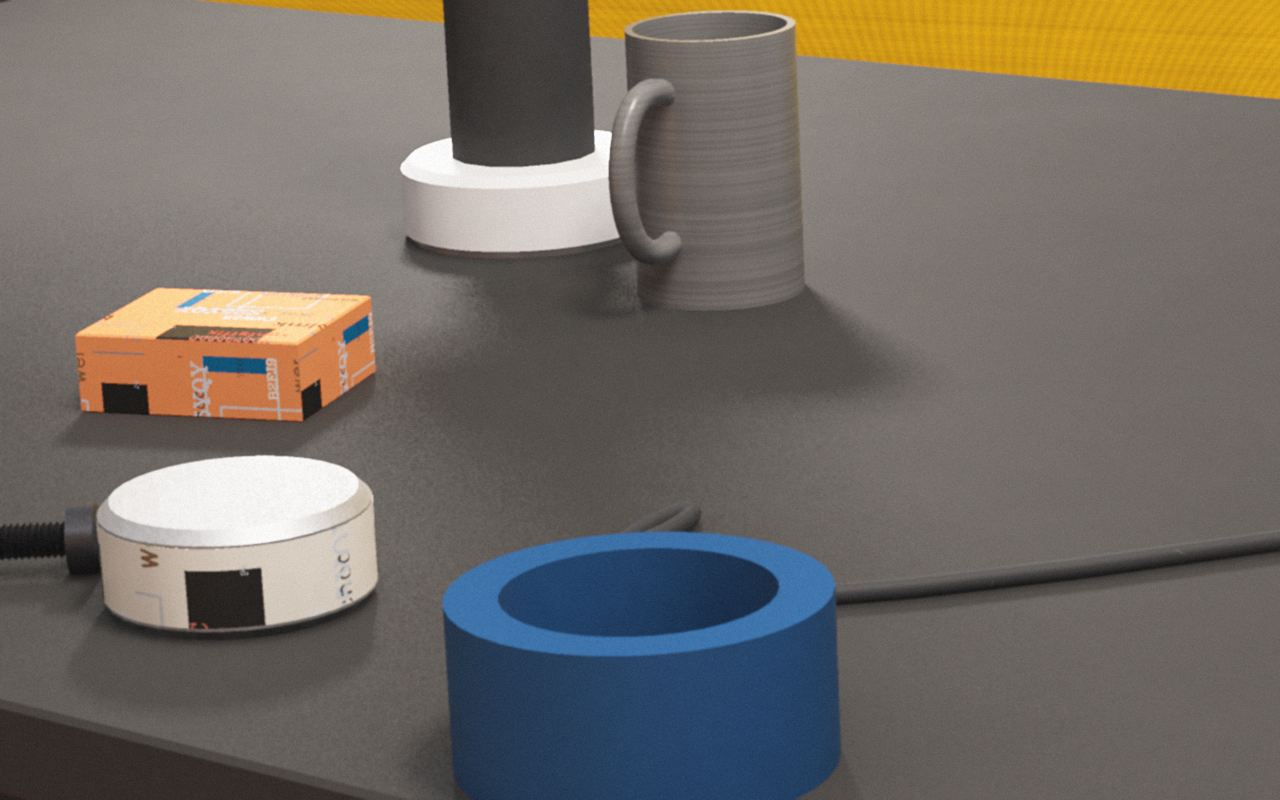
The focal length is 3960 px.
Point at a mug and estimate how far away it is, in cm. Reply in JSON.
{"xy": [710, 160], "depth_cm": 154.0}
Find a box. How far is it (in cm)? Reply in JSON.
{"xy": [226, 354], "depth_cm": 142.7}
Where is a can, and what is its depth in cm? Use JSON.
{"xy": [237, 548], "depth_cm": 118.2}
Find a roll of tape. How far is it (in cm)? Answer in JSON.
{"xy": [643, 692], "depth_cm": 101.9}
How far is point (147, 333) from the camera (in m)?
1.440
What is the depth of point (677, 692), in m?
1.020
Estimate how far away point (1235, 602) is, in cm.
118.4
